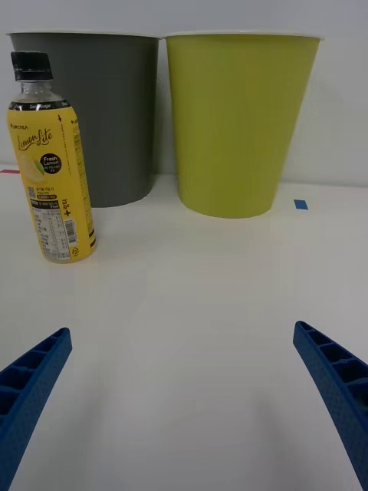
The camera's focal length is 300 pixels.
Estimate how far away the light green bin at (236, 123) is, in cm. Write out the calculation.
Real span ≈ 22.7 cm
Edge pixels: (242, 34), (242, 217)
Span in pixels = 217 - 34 = 183 px
Depth = focal length × real span / span in pixels = 300 × 22.7 / 183 = 37.2 cm
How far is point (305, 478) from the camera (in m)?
0.175
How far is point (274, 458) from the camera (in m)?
0.183
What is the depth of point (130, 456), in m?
0.182
